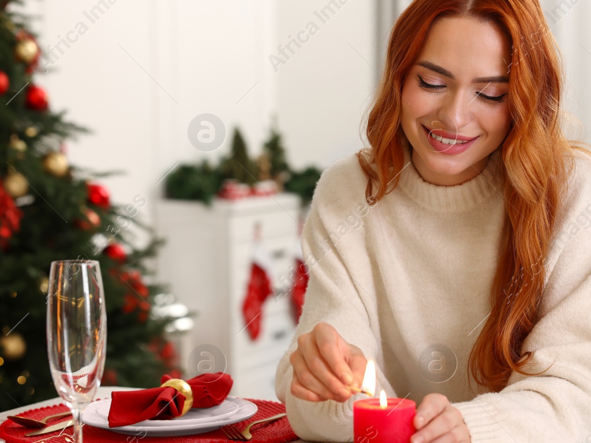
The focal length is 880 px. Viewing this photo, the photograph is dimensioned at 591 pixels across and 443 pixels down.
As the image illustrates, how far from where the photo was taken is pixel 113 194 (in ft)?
14.4

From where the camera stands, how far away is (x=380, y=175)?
64.1 inches

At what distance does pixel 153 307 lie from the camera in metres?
3.25

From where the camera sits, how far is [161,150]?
4.73 metres

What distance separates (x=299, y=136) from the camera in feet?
18.7

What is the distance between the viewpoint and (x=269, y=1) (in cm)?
571

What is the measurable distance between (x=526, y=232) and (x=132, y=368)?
178 centimetres

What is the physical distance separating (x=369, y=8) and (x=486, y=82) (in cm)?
427

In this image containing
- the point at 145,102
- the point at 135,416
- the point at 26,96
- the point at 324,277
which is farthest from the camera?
the point at 145,102

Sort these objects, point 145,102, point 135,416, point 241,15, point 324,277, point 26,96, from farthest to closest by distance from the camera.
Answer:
point 241,15 → point 145,102 → point 26,96 → point 324,277 → point 135,416

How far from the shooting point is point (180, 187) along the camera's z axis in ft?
15.6

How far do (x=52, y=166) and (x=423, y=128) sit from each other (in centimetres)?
162

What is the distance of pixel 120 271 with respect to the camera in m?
2.95

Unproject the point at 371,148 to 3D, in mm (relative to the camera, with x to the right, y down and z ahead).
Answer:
(146, -139, 1677)

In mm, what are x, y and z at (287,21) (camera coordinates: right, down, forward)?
(-49, -1301, 5742)

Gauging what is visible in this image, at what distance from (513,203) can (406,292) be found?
0.25m

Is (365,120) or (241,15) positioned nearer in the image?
(365,120)

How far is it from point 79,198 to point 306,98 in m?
3.11

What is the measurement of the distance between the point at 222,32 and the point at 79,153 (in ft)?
4.88

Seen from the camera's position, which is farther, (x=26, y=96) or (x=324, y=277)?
(x=26, y=96)

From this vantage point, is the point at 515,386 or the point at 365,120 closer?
the point at 515,386

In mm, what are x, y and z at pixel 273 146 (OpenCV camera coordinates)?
(-127, -441, 5210)

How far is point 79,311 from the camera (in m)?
0.92
